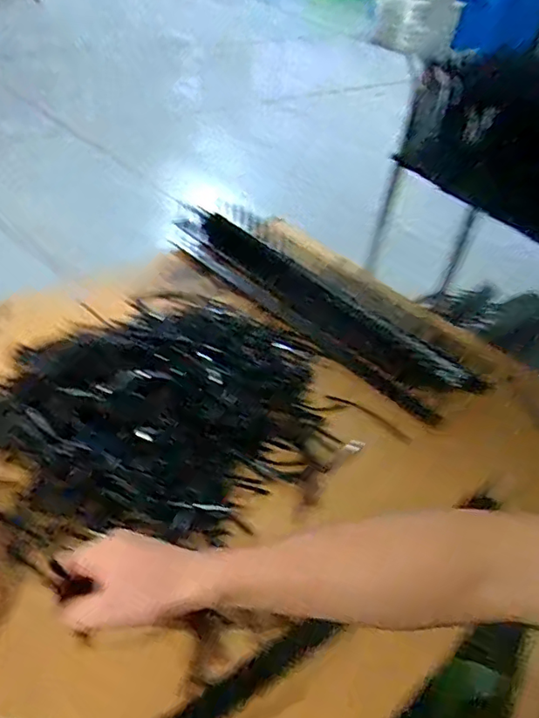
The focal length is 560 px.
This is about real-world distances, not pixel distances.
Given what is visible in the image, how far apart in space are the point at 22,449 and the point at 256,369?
0.318 metres

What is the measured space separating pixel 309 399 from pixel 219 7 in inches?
21.64

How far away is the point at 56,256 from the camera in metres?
1.828

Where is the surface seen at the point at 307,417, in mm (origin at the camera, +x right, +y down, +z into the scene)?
(51, 79, 751)

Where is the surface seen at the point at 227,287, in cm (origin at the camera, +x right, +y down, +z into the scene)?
(-7.2, -12.3, 96.0)

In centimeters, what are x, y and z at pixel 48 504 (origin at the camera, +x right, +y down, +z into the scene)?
(-23.3, 15.4, 59.2)

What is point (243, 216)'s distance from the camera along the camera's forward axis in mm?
1135

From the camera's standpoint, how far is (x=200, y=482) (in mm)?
628

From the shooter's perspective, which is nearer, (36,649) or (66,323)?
(36,649)

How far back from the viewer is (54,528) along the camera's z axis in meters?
0.576

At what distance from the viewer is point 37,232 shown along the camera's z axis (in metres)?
1.772

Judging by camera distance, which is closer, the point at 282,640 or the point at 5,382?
the point at 282,640

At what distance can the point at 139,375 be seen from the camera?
0.694 meters

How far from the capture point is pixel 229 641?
0.522m

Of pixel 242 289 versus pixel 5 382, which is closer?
pixel 5 382

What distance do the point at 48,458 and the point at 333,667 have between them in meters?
0.364

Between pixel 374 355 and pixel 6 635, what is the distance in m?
0.602

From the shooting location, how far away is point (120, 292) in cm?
99.2

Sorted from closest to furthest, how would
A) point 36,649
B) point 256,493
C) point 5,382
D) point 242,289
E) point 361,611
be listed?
point 361,611
point 36,649
point 256,493
point 5,382
point 242,289

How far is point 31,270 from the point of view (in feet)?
6.206

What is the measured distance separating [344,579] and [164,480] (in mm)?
258

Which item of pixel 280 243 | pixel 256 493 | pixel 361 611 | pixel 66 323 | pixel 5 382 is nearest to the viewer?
pixel 361 611

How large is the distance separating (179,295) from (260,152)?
0.339m
